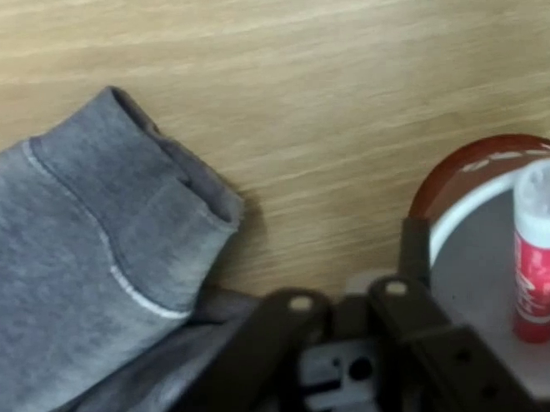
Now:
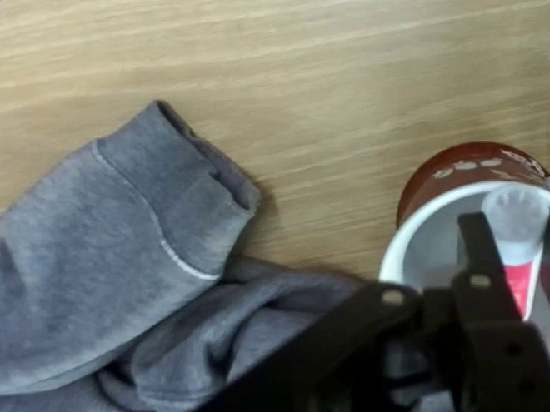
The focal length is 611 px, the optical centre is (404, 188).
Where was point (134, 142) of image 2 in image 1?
[79, 140]
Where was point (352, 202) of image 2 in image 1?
[361, 217]
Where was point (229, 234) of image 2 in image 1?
[203, 255]
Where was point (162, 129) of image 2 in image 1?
[117, 123]
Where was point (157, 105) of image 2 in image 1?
[111, 92]
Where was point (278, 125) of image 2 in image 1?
[268, 119]
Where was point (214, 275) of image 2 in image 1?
[182, 312]
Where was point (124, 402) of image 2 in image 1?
out of view
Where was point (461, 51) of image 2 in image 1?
[498, 23]
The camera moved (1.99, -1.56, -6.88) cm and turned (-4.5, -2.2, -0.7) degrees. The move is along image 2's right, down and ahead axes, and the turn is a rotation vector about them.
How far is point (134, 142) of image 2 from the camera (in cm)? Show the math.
Same point in image 1: (79, 140)
Lens distortion: small
Without the rotation = (79, 140) rotated by (4.5, 2.2, 0.7) degrees = (107, 89)
Disparity in y = 89 − 142 = -53 px
Pixels from centre = 89 − 188 = -99 px
Depth = (focal length × move down − pixels from centre × move ahead) ÷ disparity = (611 × (-1.56) − (-99) × (-6.88)) ÷ (-53) = (-953.16 − 681.12) ÷ (-53) = -1634.28 ÷ (-53) = 30.8 cm
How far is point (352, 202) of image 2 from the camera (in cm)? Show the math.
Same point in image 1: (361, 217)
Lens distortion: small
Without the rotation = (361, 217) rotated by (4.5, 2.2, 0.7) degrees = (384, 169)
Disparity in y = 169 − 202 = -33 px
Pixels from centre = 169 − 188 = -19 px
Depth = (focal length × move down − pixels from centre × move ahead) ÷ disparity = (611 × (-1.56) − (-19) × (-6.88)) ÷ (-33) = (-953.16 − 130.72) ÷ (-33) = -1083.88 ÷ (-33) = 32.8 cm
